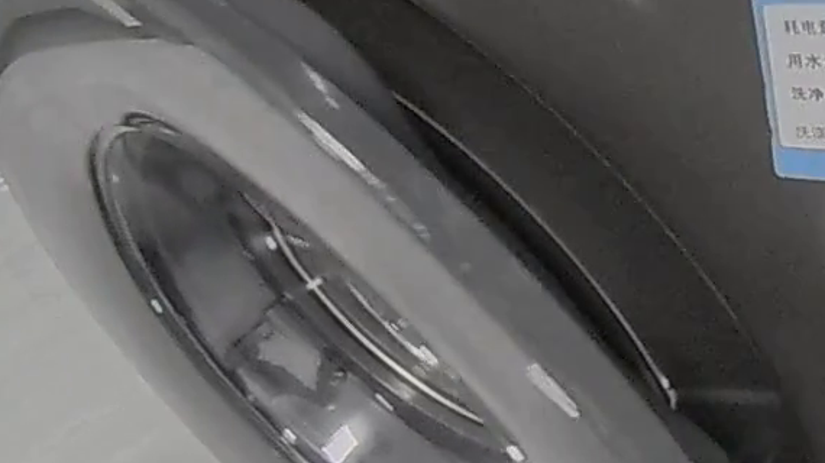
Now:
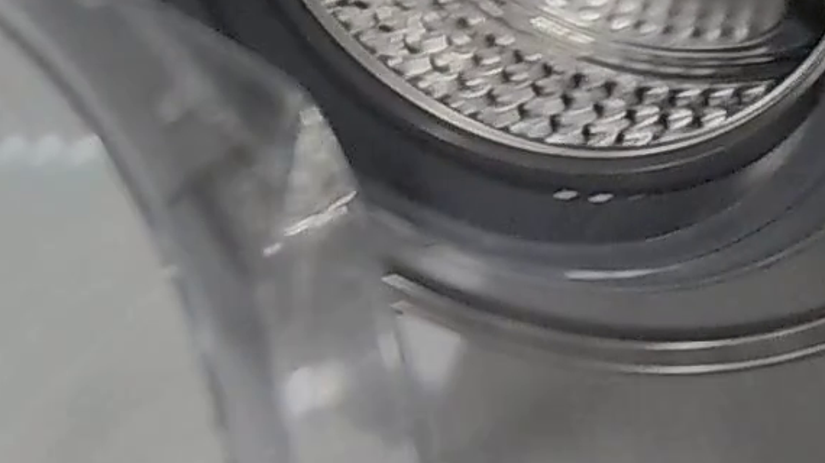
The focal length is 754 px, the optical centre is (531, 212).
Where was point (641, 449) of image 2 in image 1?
out of view
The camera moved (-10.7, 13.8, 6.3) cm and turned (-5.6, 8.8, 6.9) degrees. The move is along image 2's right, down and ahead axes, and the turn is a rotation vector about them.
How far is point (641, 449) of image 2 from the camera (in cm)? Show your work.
Same point in image 1: out of view, so can't triangulate
Estimated depth ~ 49.3 cm
